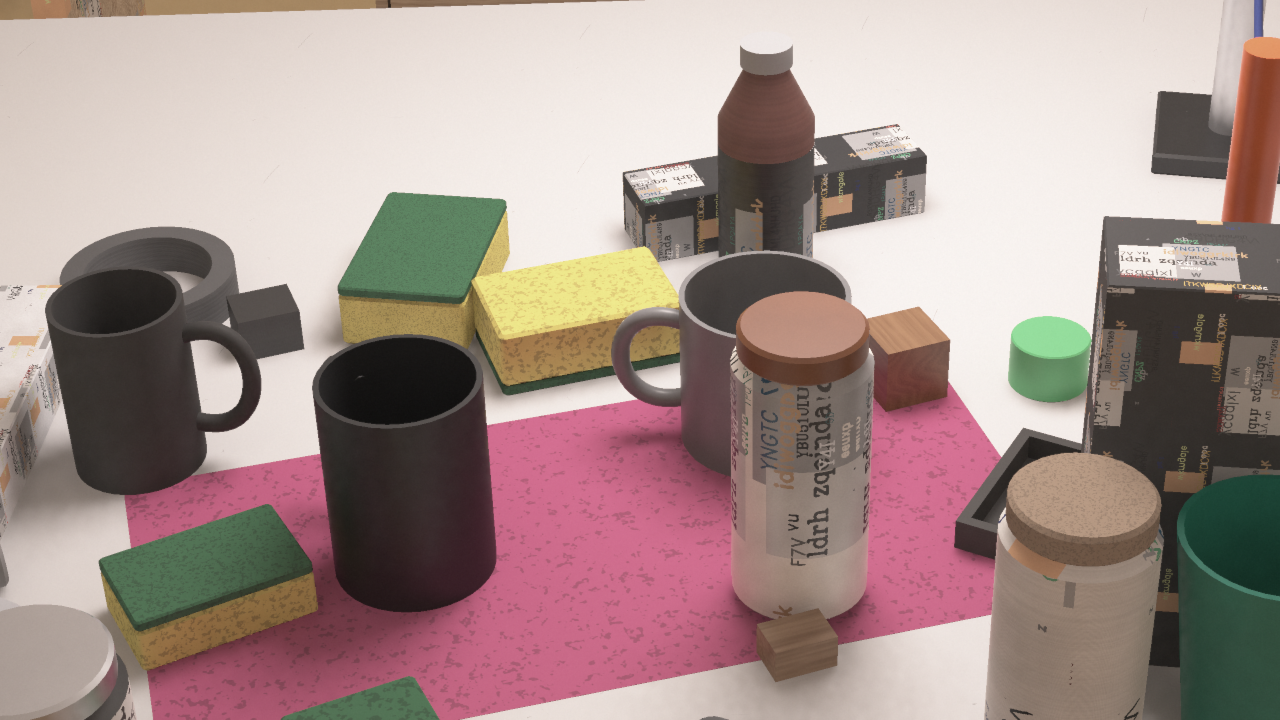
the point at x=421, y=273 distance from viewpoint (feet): 4.3
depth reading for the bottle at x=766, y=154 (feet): 4.2
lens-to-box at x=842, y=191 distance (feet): 4.6
